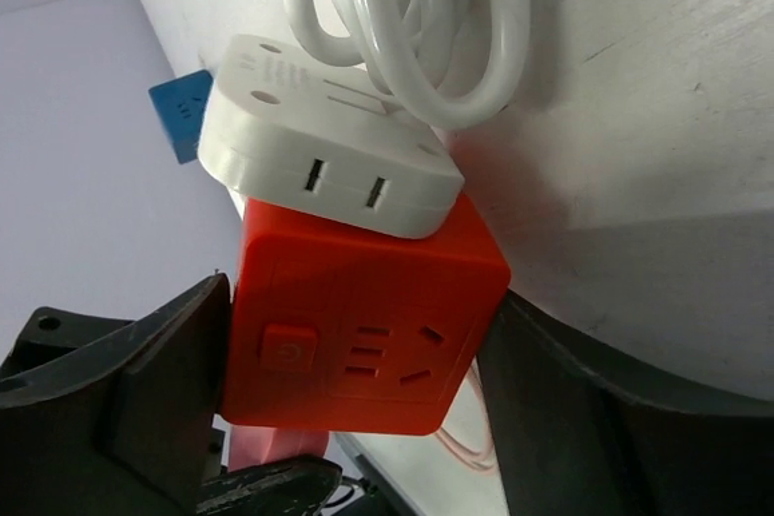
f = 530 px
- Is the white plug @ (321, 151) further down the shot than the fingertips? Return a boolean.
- False.
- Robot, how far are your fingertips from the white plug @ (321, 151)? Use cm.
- 6.1 centimetres.
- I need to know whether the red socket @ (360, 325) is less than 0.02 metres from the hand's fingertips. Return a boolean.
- False
